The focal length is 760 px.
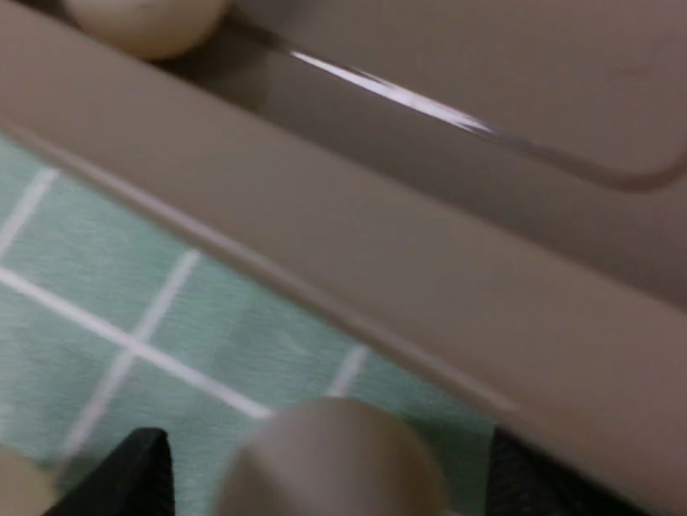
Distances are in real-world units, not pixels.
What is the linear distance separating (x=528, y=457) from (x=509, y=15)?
0.428 ft

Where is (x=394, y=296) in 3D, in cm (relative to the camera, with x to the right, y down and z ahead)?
(0.5, 0.4, 7.7)

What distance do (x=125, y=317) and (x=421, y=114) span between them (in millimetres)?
88

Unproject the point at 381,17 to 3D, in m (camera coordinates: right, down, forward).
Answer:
(0.010, -0.064, 0.204)

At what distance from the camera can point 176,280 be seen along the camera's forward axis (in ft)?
0.609

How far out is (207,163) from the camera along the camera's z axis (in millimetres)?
87

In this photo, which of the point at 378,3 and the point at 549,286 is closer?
the point at 549,286

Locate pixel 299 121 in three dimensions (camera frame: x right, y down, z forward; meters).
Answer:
(-0.011, -0.034, 0.192)

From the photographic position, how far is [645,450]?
0.222 ft

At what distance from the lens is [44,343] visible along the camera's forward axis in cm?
18.5

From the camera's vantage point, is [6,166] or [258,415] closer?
[258,415]

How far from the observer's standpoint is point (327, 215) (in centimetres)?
8.2

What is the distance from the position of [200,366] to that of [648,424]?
12.3cm

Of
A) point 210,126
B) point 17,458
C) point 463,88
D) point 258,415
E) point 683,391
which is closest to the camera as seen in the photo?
point 683,391

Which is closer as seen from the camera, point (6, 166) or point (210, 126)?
point (210, 126)

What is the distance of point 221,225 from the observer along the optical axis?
8.3cm

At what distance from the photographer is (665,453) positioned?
2.65 inches

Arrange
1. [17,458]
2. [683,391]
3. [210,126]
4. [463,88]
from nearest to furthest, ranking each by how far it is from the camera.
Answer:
[683,391] → [210,126] → [17,458] → [463,88]

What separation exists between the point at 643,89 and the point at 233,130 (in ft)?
0.410

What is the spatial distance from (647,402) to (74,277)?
15.6 cm

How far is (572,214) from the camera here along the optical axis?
17.1cm

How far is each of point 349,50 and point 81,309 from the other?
96 millimetres

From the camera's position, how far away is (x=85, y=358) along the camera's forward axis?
0.181 meters
